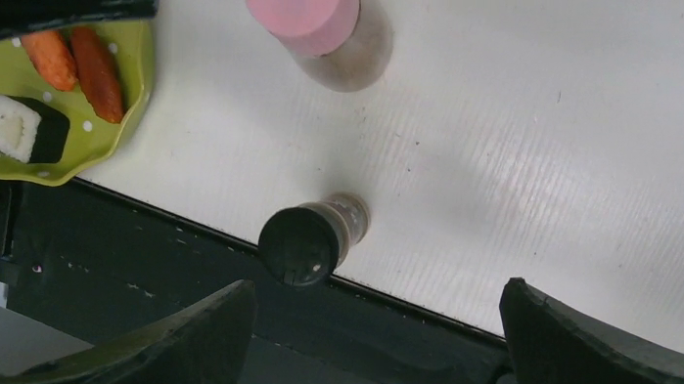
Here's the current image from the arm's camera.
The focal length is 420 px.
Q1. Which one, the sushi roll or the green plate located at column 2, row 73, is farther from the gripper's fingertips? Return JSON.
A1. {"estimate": "green plate"}

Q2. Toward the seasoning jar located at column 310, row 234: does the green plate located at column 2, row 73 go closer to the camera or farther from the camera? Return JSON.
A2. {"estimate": "closer"}

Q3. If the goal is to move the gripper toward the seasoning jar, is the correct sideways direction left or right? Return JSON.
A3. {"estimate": "left"}

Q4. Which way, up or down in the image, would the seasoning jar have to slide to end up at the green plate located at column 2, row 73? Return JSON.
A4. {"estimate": "up"}

